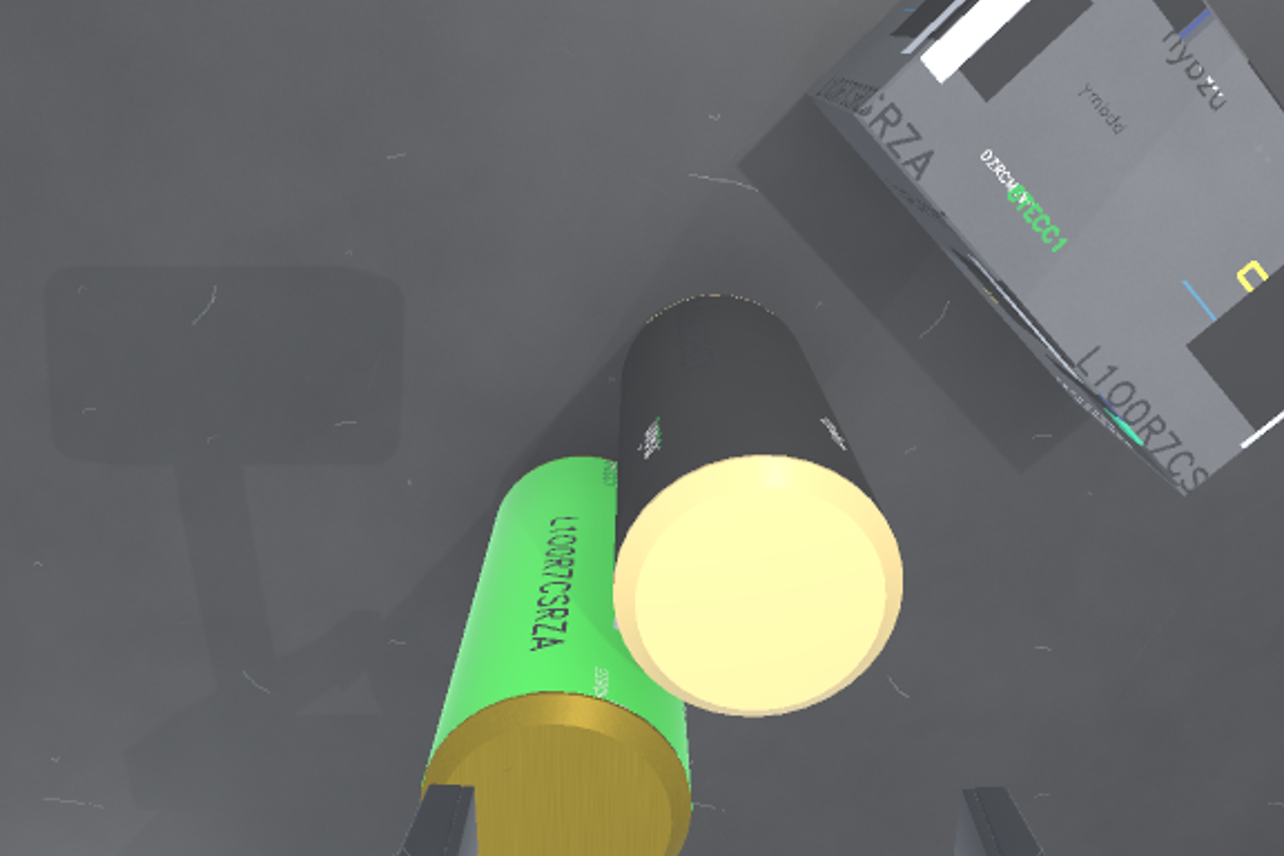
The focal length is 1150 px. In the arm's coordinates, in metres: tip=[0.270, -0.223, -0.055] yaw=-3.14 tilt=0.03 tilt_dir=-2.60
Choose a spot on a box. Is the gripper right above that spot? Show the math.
Box: at (1117, 186)
Going straight down, the gripper lands at: (705, 702)
Gap right in the image ≈ 0.087 m
Gap up in the image ≈ 0.087 m
Image right, in the arm's axes = (cos(yaw), sin(yaw)) = (cos(-3.14), sin(-3.14)) = (-1.000, -0.002)
Image up, in the arm's axes = (-sin(yaw), cos(yaw)) = (0.002, -1.000)
Move = gap right · image right + gap up · image up = 0.087 · (-1.000, -0.002) + 0.087 · (0.002, -1.000) = (-0.087, -0.087) m
Goal = tip + move = (0.270, -0.223) + (-0.087, -0.087) = (0.183, -0.310) m
Distance to move = √((-0.087)² + (-0.087)²) = 0.123 m
Lined up (within 0.02 m)? 0.123 ≥ 0.02, so no
